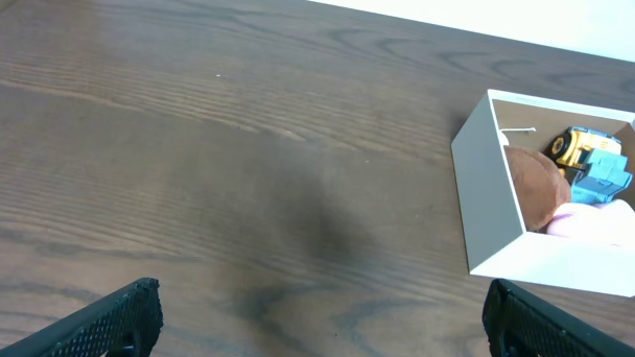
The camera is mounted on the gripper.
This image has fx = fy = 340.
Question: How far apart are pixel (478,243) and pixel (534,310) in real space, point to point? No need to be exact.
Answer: Going straight from pixel (478,243) to pixel (534,310) covers 31 cm.

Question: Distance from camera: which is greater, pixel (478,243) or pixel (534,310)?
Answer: Of pixel (478,243) and pixel (534,310), the one sitting further away is pixel (478,243).

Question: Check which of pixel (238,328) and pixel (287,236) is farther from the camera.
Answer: Between pixel (287,236) and pixel (238,328), the one that lies farther from the camera is pixel (287,236).

